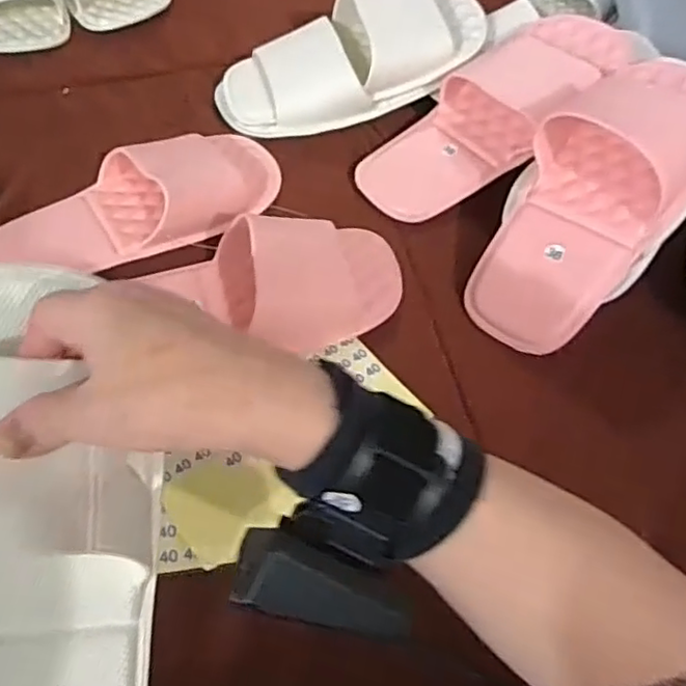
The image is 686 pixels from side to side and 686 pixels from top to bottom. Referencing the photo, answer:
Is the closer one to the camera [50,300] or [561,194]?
[50,300]

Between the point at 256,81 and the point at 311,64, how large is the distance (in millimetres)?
50

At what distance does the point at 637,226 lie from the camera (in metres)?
0.463

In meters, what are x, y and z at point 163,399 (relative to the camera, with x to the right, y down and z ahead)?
(-0.067, 0.020, 0.241)

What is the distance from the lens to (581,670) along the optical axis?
266 mm

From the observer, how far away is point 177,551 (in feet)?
1.241

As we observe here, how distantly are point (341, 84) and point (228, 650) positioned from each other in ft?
1.431

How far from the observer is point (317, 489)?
0.253 m

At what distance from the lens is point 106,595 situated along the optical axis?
31.1 cm

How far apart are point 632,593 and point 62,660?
0.247 m

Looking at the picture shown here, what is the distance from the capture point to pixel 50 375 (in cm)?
28.2

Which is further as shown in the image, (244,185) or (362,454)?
(244,185)

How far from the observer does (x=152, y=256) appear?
19.15 inches

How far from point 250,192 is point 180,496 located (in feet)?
0.799

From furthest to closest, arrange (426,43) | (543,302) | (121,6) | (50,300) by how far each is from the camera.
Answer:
(121,6)
(426,43)
(543,302)
(50,300)

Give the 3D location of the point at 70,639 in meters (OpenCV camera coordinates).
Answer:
(-0.129, 0.138, 0.305)

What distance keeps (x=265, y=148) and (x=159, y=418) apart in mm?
355

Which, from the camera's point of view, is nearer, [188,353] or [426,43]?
[188,353]

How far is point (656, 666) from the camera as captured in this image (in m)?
0.266

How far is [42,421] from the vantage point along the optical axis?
0.261 metres

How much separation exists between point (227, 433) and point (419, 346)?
0.242 m

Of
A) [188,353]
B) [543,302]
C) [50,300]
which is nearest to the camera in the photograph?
[188,353]

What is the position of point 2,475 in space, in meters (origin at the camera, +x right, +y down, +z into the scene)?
(-0.140, 0.054, 0.259)
